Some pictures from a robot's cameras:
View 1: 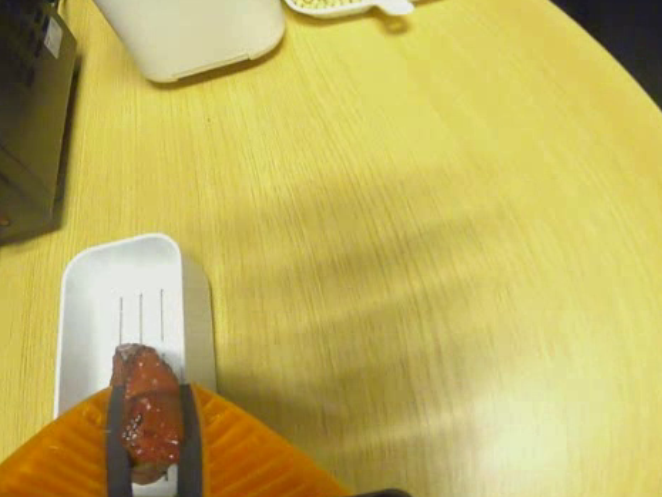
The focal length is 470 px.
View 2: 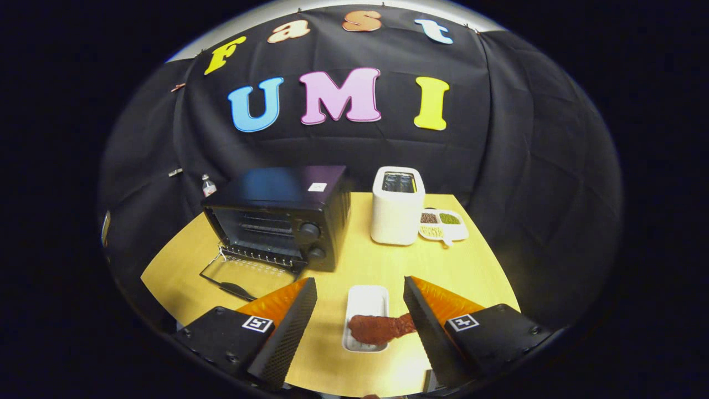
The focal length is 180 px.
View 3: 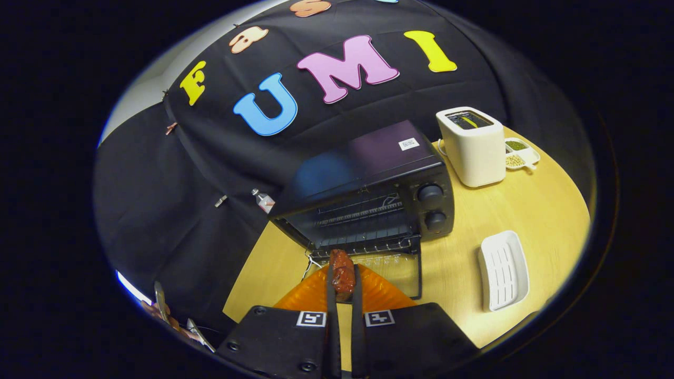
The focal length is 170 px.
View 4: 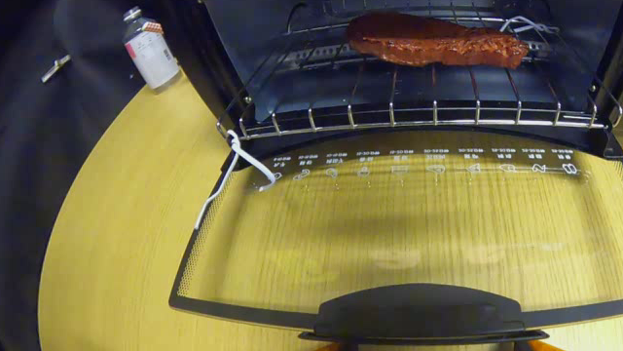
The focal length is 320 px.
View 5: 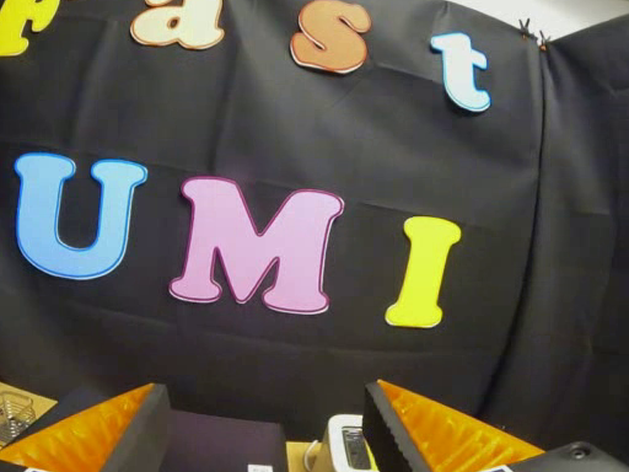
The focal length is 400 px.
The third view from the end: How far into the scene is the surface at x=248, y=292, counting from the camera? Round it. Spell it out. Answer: Forty-two centimetres
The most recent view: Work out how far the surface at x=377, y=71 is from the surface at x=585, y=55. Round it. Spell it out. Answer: Seventy-seven centimetres
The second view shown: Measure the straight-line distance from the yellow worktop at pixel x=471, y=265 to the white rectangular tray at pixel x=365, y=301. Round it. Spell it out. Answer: Twenty-seven centimetres
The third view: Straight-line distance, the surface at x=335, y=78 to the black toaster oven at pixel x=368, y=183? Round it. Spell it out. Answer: Sixty-two centimetres
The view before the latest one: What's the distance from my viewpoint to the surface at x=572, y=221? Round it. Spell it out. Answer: Fourteen centimetres
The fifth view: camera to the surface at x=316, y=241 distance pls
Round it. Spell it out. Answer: Eighty-eight centimetres
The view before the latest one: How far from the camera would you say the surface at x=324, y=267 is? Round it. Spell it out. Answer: Eighteen centimetres
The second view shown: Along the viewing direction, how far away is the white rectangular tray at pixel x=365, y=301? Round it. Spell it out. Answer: Twenty-eight centimetres
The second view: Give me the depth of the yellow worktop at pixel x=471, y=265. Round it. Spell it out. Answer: Thirty-five centimetres
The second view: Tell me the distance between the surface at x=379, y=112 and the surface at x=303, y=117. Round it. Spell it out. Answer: Thirty-four centimetres
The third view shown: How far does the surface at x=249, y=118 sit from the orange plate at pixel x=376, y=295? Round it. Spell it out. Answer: Ninety-two centimetres
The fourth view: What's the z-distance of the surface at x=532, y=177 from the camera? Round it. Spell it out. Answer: Sixteen centimetres
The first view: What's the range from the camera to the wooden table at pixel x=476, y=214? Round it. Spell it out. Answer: Twenty-four centimetres
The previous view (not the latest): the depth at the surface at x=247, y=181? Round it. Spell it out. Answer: Twenty-five centimetres
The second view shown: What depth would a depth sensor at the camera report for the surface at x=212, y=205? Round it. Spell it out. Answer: Thirty-two centimetres
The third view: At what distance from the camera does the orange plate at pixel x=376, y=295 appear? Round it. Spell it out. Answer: Nine centimetres
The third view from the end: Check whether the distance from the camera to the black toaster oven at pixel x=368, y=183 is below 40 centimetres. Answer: Yes
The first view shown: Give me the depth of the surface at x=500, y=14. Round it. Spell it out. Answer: Thirty centimetres
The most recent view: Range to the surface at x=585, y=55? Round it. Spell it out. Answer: Ninety-six centimetres
